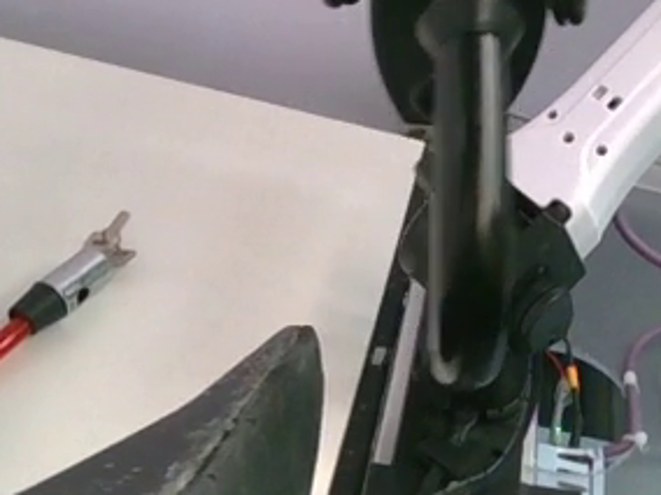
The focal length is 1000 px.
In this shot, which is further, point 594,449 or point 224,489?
point 594,449

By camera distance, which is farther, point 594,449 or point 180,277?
point 180,277

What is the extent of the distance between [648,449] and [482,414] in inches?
4.23

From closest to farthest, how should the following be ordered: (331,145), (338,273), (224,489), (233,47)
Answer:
(224,489), (338,273), (331,145), (233,47)

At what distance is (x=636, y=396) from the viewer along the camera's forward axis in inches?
23.64

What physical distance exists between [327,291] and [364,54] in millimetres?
254

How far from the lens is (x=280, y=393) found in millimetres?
121

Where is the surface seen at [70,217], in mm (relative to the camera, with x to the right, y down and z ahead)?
(-159, -19, 669)

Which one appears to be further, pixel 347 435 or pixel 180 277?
pixel 180 277

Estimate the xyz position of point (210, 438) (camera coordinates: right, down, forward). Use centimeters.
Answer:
(-1.1, 1.9, 10.2)

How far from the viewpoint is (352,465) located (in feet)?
1.80

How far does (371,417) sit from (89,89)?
14.00 inches

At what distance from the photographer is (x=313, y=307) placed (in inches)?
24.89

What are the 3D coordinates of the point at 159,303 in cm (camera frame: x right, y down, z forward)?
(-9.8, 3.3, 62.2)

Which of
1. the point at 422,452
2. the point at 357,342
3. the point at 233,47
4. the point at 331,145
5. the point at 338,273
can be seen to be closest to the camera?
the point at 422,452

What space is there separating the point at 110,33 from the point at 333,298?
1.139 feet

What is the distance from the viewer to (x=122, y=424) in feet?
1.81

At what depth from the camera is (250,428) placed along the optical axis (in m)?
0.11

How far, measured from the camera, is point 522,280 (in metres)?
0.47

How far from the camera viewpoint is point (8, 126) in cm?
73.0

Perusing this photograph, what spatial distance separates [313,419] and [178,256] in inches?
20.36

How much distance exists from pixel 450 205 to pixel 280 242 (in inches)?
22.37

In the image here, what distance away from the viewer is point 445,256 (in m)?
0.11
